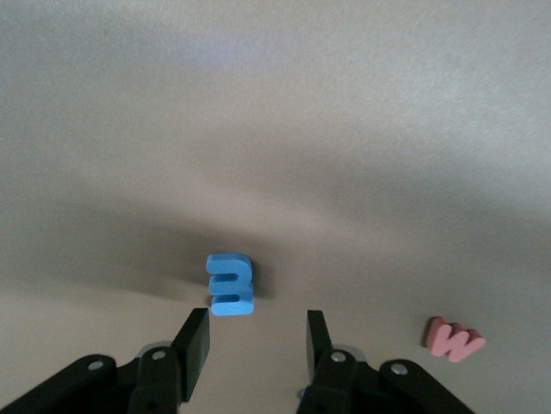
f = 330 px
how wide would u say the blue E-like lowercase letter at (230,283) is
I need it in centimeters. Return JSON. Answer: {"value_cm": 2.4}
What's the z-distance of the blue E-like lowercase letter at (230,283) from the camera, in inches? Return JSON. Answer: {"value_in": 7.2}
